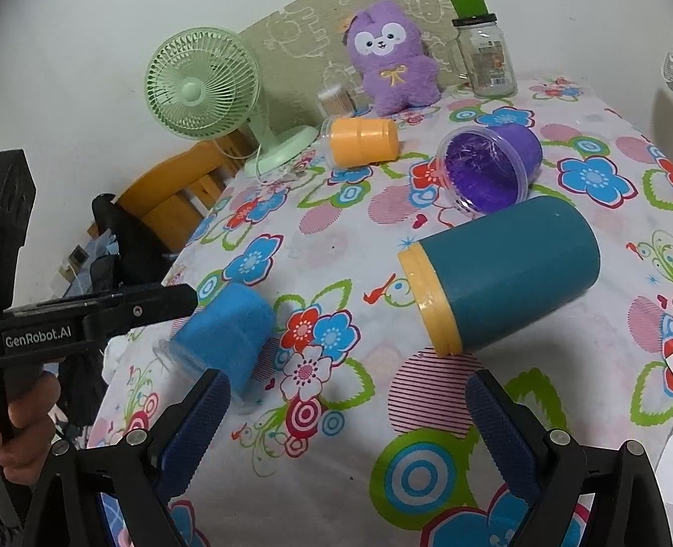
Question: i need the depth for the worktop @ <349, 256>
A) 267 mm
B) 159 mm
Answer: A

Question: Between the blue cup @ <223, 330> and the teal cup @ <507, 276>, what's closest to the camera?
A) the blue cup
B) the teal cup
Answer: B

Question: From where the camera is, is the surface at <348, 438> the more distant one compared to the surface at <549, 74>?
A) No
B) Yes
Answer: A

